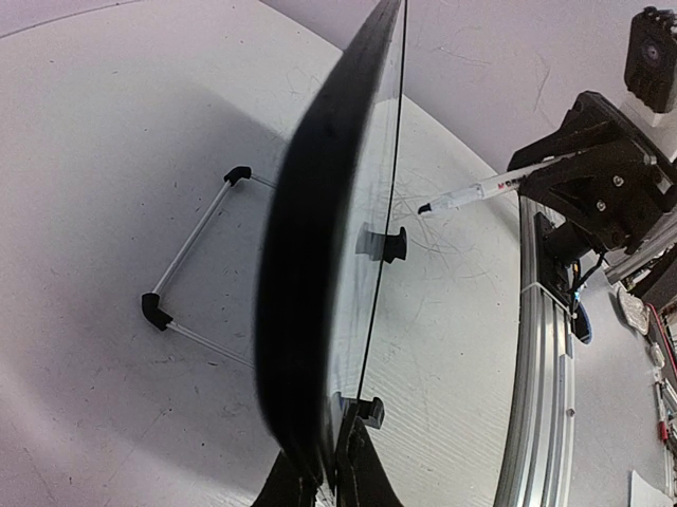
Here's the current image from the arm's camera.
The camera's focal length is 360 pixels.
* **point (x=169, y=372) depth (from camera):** 0.192m
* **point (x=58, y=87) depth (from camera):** 0.263m
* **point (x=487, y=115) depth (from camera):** 0.607m
